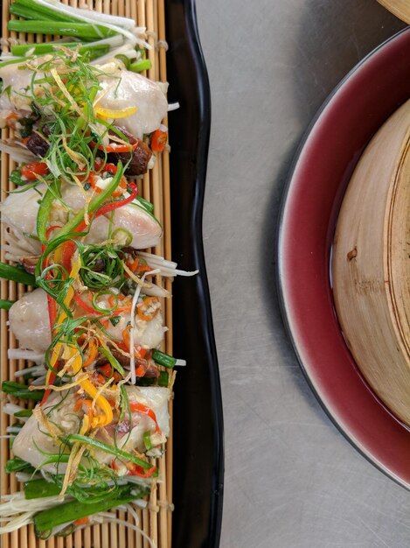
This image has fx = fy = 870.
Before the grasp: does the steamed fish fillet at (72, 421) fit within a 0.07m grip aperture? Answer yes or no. yes
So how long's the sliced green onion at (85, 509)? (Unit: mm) 69
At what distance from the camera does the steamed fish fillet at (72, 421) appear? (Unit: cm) 48.8
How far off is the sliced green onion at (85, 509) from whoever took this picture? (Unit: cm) 50.8
